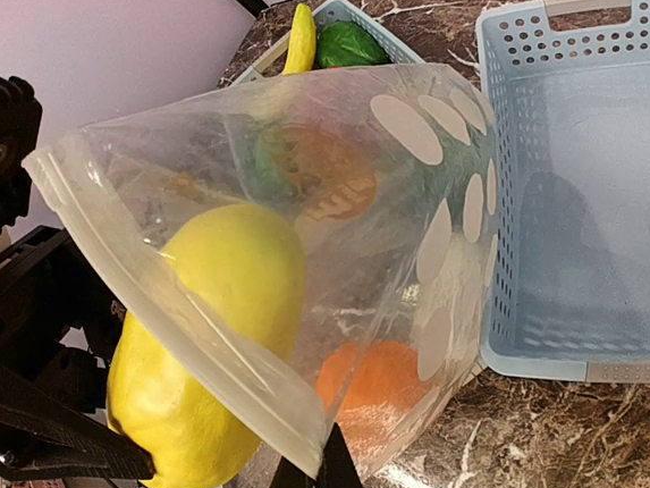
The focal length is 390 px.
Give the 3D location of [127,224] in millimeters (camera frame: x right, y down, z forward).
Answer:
(-40, -4, 72)

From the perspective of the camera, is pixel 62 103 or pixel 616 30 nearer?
pixel 616 30

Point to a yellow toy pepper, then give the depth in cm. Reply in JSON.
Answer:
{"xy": [237, 269], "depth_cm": 8.4}

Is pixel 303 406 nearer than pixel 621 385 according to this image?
Yes

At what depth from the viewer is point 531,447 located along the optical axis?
23.4 centimetres

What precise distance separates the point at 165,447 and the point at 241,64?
69.3 cm

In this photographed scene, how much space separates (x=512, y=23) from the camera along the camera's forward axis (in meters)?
0.275

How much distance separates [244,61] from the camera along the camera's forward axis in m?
0.654

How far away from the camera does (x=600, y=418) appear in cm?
21.2

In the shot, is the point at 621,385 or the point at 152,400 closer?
the point at 152,400

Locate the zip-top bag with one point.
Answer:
(415, 196)

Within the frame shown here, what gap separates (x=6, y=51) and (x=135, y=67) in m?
0.242

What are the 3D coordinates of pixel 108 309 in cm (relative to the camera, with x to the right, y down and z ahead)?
(-9.5, 2.9, 15.1)

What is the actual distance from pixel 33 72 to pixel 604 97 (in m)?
0.763

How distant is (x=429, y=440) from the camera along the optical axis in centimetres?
27.9

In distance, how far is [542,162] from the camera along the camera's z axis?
0.969 ft

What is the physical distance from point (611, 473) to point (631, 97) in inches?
12.22

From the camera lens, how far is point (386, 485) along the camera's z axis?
0.929 feet

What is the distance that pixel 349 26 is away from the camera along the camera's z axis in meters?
0.404

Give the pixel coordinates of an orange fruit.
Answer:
(376, 388)
